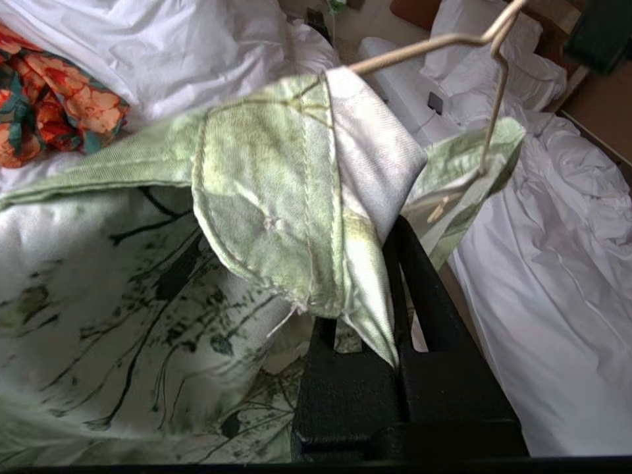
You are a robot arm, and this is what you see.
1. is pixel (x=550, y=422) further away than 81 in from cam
No.
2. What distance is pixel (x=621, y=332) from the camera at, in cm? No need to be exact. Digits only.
117
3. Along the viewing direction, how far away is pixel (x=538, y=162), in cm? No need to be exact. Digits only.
168
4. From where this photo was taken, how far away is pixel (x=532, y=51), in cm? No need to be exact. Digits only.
218
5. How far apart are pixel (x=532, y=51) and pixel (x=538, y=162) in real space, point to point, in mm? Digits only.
874
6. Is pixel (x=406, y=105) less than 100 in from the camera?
Yes.
